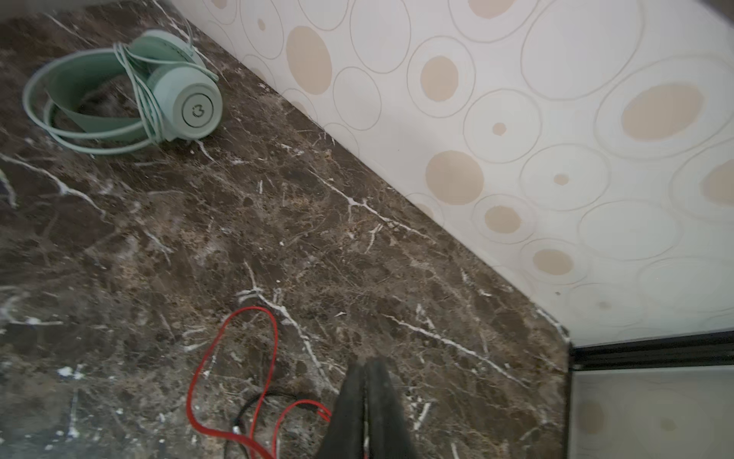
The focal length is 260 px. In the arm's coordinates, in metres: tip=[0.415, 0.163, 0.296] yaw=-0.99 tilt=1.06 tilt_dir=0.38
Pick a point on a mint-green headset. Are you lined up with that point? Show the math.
Mint-green headset: at (190, 108)
Going straight down, the gripper lands at: (289, 390)
Error right in the picture: about -0.198 m
Error up in the picture: about 0.338 m
Picture right, in the arm's axes = (cos(yaw), sin(yaw)) = (cos(-0.99), sin(-0.99)) = (0.549, -0.836)
Picture up, in the arm's axes = (-sin(yaw), cos(yaw)) = (0.836, 0.549)
Move = error right * picture right + error up * picture up = -0.198 * (0.549, -0.836) + 0.338 * (0.836, 0.549) = (0.174, 0.351) m
Goal = tip + move = (0.415, 0.163) + (0.174, 0.351) = (0.589, 0.514) m
Length of the move = sqrt(0.174^2 + 0.351^2) = 0.392 m
Lined up (within 0.02 m)? 0.392 >= 0.02, so no
